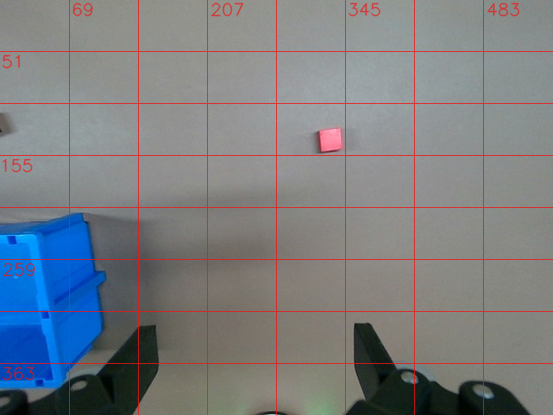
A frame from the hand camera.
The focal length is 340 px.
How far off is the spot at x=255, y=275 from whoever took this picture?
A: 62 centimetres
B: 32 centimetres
A: 62 centimetres

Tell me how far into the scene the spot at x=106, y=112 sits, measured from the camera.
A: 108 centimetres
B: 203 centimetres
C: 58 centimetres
C: 58 centimetres

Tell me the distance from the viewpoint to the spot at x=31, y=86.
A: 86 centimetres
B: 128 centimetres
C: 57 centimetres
C: 57 centimetres

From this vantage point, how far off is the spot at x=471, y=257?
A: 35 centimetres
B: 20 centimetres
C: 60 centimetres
C: 60 centimetres

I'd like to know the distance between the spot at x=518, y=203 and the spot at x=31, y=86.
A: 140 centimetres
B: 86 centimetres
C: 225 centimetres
B: 86 centimetres

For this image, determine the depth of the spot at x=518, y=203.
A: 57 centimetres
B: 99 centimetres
A: 57 centimetres

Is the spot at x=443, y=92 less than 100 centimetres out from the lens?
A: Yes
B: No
A: Yes

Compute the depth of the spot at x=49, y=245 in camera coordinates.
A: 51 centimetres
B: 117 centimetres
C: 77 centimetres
A: 51 centimetres

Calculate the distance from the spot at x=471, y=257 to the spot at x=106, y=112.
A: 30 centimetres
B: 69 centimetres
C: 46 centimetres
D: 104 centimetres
B: 69 centimetres

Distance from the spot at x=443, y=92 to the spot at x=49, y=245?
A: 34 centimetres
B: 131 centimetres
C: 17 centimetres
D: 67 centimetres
D: 67 centimetres

